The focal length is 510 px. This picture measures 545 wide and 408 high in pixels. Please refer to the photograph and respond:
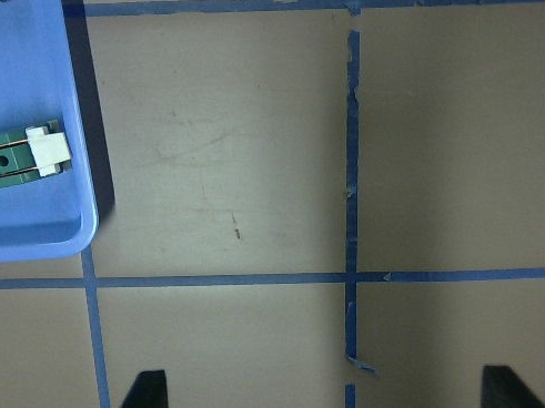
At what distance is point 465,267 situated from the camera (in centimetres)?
46.7

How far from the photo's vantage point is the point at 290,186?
1.480 feet

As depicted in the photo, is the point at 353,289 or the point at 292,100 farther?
the point at 353,289

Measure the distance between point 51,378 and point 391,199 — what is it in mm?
370

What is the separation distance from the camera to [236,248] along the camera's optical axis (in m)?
0.468

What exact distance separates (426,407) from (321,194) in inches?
9.53

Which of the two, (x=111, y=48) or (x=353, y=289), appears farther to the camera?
(x=353, y=289)

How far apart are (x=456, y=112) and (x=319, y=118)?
11.6 cm

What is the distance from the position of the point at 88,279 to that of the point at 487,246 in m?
0.366

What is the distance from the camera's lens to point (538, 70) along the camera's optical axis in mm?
418

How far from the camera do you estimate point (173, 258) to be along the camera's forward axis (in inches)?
18.60

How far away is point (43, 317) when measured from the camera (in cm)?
49.2

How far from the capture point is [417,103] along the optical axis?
1.406ft

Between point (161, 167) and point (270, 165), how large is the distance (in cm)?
9.5

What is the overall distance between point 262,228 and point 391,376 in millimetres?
194

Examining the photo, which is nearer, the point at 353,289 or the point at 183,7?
the point at 183,7

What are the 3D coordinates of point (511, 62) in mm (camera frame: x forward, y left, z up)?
(417, -196, 116)

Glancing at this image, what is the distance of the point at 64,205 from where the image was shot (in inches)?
18.00

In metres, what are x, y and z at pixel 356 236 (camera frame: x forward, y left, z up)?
(0.462, -0.076, -0.029)

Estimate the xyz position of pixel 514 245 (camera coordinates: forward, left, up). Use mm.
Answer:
(460, -217, -37)

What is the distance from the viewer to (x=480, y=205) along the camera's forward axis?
451mm
